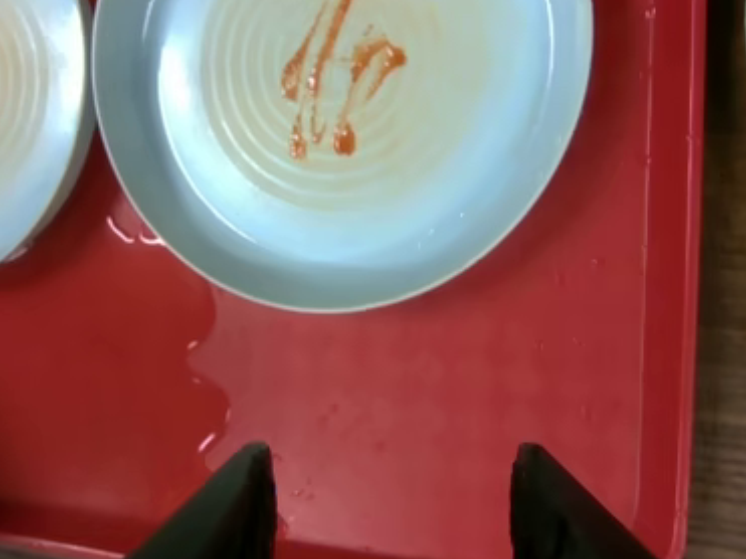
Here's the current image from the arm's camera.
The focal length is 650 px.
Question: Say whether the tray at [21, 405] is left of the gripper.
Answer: Yep.

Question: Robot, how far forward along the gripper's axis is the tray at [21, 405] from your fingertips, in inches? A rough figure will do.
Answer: Approx. 6 in.

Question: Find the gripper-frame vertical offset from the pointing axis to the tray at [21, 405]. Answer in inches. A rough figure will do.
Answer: Down 5 in.

